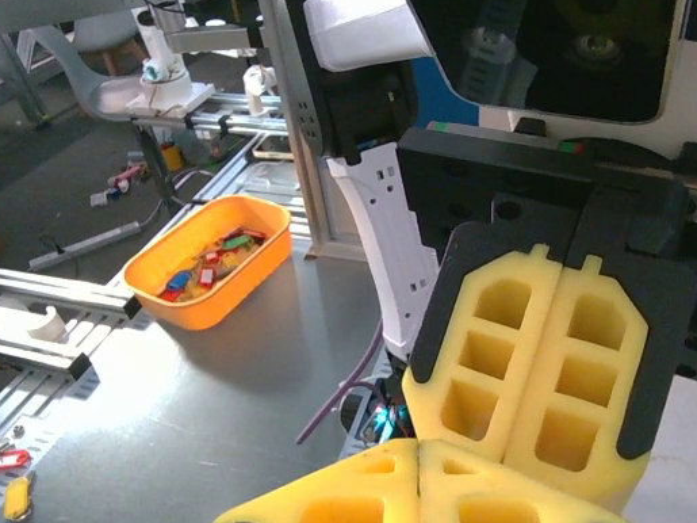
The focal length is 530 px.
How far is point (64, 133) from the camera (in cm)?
312.9
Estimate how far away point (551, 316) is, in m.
0.110
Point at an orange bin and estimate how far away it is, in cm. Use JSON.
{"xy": [219, 217], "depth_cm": 87.1}
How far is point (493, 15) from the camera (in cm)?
9.4
